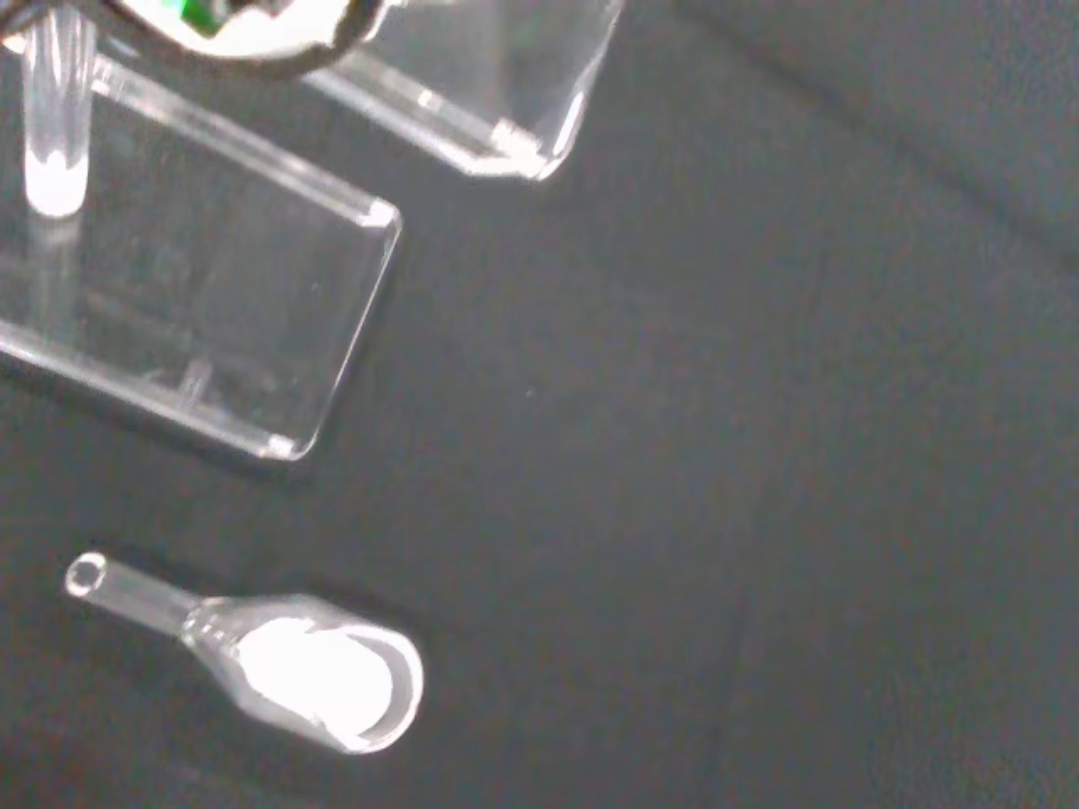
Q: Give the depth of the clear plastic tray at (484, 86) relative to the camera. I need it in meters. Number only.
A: 0.173
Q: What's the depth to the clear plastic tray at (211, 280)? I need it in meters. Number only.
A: 0.334
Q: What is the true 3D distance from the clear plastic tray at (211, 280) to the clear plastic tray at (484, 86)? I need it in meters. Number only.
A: 0.188
